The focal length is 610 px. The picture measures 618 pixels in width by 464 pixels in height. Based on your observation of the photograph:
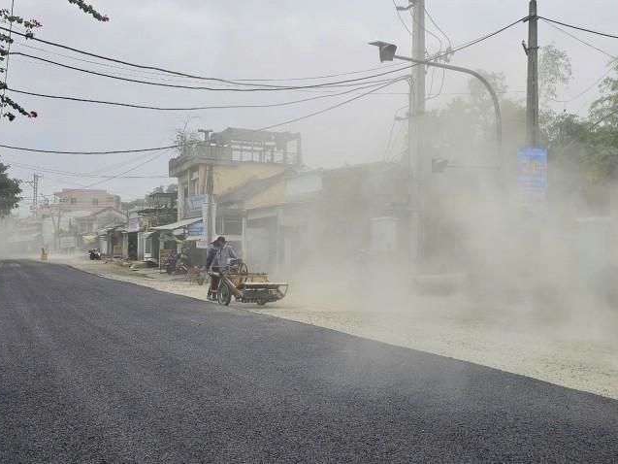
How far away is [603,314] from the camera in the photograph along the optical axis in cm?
1014

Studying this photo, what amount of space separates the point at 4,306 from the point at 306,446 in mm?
11757

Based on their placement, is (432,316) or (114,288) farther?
(114,288)

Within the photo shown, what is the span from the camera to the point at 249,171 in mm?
42224

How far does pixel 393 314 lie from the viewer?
12273 mm

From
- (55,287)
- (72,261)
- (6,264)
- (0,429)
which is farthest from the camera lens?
(72,261)

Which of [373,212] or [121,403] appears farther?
[373,212]

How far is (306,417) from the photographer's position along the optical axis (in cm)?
441

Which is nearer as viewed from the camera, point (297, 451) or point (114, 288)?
point (297, 451)

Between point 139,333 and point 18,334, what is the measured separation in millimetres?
1679

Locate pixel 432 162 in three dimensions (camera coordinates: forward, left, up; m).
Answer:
(14.38, -2.93, 1.65)

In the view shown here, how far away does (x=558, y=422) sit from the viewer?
4.19 meters

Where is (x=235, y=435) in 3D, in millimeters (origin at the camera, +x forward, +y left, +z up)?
(4035, 472, -1318)

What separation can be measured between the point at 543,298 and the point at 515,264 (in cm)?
162

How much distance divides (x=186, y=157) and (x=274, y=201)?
36.2 feet

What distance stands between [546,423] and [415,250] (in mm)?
11478

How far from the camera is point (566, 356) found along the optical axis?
7.07m

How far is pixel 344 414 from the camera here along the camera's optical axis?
4.47m

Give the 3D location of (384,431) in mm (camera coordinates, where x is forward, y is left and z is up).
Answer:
(4049, -506, -1325)

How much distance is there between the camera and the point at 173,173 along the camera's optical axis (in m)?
46.2

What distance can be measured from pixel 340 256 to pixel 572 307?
1232cm

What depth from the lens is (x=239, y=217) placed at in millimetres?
34684

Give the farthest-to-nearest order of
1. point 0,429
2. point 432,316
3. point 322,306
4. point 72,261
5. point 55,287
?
1. point 72,261
2. point 55,287
3. point 322,306
4. point 432,316
5. point 0,429
